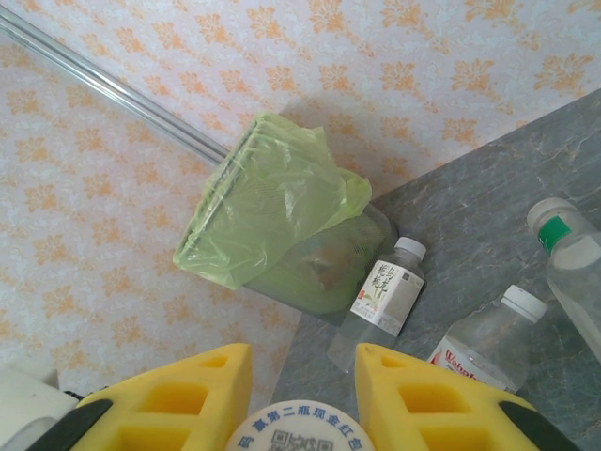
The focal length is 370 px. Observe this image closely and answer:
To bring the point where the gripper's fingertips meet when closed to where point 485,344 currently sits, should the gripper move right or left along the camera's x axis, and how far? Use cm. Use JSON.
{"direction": "right", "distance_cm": 15.0}

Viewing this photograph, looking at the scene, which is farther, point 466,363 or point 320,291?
point 320,291

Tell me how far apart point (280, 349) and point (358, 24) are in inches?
24.79

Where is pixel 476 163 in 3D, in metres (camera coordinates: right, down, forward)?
(0.247, -0.085, 0.523)

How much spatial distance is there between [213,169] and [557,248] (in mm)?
682

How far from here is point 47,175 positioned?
0.66 metres

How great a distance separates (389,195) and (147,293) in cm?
49.3

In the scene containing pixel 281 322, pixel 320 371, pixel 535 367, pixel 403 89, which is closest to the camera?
pixel 535 367

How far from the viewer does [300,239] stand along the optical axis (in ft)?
1.60

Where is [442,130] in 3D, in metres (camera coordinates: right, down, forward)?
(0.208, -0.138, 0.548)

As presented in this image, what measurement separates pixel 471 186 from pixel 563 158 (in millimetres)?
120

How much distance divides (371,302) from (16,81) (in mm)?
749

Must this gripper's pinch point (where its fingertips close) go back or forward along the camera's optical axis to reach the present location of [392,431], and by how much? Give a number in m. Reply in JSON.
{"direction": "back", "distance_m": 0.035}

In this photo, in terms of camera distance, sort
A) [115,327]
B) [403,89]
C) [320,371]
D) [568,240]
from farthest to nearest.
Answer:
[115,327] → [320,371] → [403,89] → [568,240]

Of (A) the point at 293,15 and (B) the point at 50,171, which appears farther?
(B) the point at 50,171

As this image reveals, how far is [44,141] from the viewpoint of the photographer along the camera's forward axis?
2.211 ft

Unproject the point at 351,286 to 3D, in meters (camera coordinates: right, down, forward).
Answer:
(0.072, 0.096, 0.557)

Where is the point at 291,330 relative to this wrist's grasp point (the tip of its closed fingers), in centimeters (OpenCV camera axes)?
(-2.9, 20.4, 72.0)

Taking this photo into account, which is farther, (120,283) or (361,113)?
(120,283)

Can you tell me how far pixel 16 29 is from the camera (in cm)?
67.5

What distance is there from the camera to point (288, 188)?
0.47 m

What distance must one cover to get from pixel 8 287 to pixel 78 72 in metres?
0.42

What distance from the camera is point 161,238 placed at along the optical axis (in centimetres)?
73.1

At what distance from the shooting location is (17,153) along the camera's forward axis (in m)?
0.65

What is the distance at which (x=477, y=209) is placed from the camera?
0.47m

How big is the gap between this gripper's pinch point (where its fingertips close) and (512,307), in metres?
0.28

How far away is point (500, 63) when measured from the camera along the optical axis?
0.43 m
